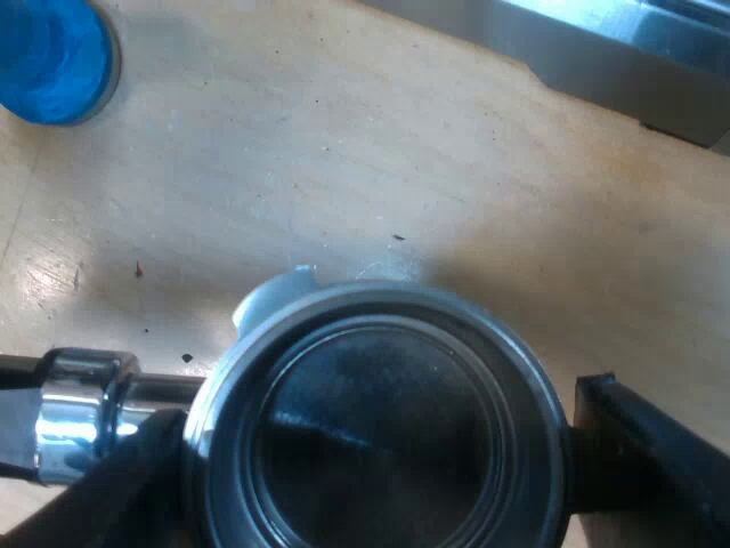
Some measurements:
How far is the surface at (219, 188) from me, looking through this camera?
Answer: That's 26.8cm.
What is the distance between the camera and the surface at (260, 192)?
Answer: It's about 26.5cm away.
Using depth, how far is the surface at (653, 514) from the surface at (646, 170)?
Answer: Close to 18.1cm.
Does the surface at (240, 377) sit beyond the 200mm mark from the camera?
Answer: No
